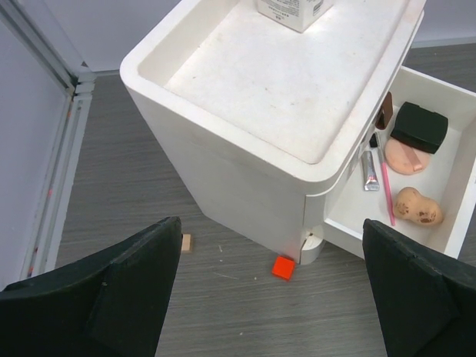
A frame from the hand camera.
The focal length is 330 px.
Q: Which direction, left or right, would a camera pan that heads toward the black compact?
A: Right
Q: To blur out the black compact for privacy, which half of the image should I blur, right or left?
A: Right
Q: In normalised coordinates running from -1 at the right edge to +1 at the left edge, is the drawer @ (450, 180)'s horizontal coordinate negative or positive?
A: Negative
